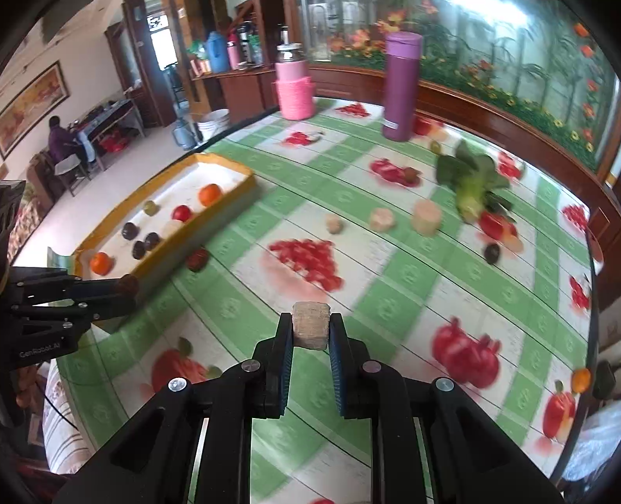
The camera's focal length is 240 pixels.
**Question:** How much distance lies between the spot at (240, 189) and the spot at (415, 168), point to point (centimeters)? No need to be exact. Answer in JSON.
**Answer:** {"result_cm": 28}

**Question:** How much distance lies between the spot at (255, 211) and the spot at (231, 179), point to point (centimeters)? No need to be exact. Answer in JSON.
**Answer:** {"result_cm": 9}

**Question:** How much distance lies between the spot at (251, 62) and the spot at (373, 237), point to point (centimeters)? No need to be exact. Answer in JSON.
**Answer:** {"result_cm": 171}

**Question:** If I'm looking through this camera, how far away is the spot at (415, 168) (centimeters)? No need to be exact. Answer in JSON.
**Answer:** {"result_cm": 36}

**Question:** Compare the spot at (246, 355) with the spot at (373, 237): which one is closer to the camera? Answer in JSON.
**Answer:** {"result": "spot at (246, 355)"}

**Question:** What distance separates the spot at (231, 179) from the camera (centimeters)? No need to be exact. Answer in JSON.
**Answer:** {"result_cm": 35}

